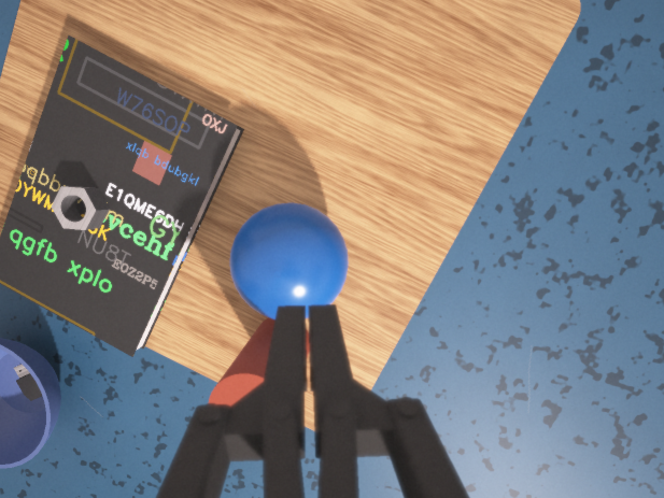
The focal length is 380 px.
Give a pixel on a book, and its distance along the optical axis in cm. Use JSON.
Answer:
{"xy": [141, 185], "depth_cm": 23.4}

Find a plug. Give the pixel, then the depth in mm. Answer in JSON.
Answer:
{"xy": [27, 383], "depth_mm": 263}

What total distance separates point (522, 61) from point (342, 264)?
15.5cm

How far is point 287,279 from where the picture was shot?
18.3 centimetres

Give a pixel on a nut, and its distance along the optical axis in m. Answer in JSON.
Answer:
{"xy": [70, 208], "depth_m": 0.234}

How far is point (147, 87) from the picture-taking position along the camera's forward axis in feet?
0.74

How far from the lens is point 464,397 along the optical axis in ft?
0.85

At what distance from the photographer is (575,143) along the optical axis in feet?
0.75

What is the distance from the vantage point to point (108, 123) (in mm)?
230

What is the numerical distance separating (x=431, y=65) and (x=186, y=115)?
0.15 meters

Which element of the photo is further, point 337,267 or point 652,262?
point 652,262

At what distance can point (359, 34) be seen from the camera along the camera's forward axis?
0.23 meters

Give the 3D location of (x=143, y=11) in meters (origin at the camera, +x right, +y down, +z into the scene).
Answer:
(-0.117, -0.147, 0.232)

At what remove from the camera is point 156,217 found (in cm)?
23.7

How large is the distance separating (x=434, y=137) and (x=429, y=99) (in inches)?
0.86

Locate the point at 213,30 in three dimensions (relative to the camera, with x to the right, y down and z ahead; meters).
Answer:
(-0.073, -0.133, 0.231)

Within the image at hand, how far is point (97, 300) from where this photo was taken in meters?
0.25

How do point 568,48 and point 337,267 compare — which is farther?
point 568,48

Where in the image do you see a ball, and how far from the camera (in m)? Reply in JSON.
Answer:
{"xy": [288, 258], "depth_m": 0.183}

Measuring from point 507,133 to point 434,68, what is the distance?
0.06 metres
